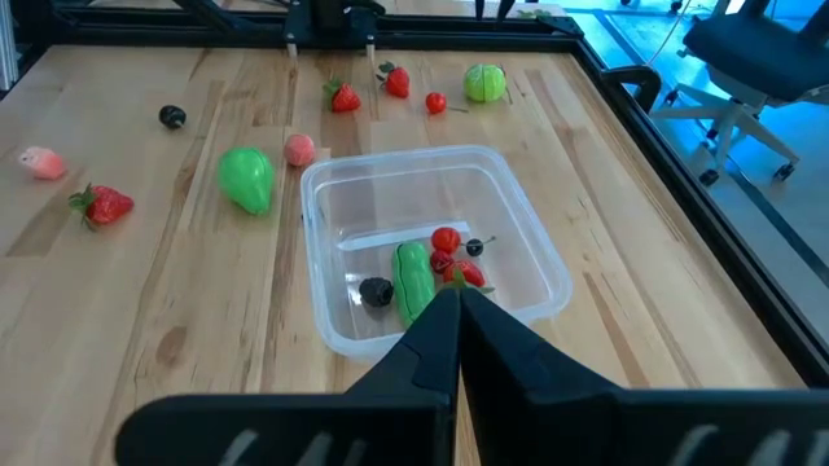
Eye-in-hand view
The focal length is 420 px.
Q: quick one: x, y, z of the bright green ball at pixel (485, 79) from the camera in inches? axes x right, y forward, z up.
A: (3.0, 20.3, 7.5)
